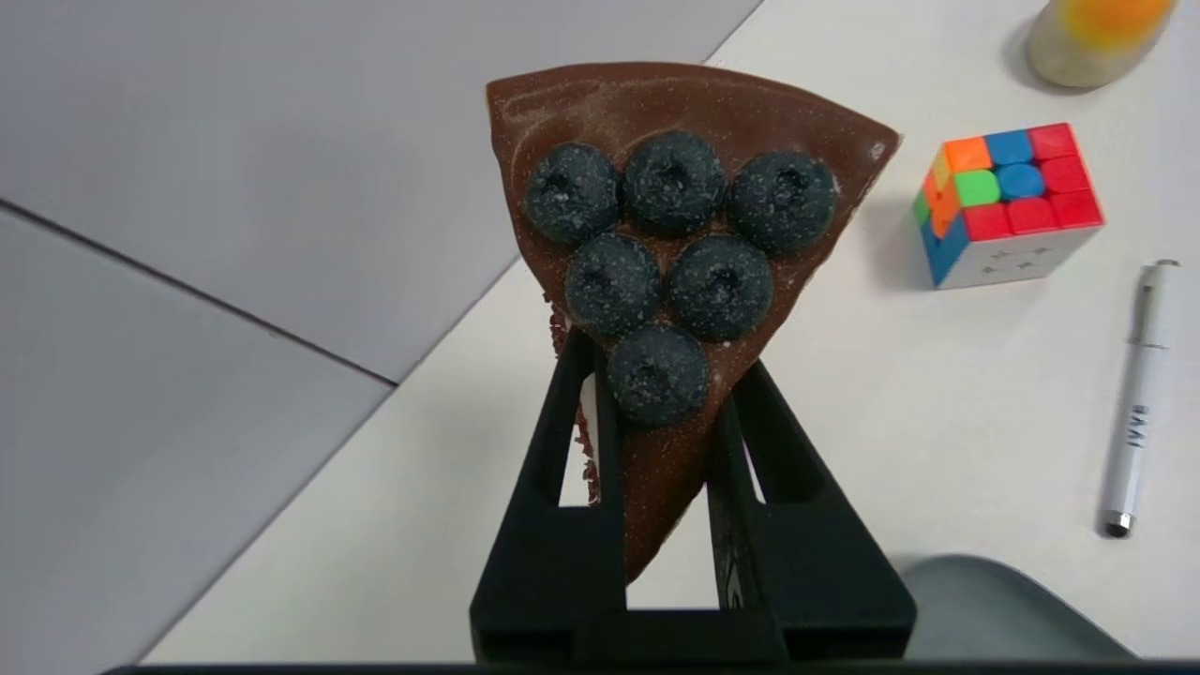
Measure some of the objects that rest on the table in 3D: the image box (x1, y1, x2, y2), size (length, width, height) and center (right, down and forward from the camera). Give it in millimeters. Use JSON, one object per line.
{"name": "colorful puzzle cube", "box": [913, 123, 1103, 289], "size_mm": [61, 58, 57], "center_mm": [198, -60, 304]}

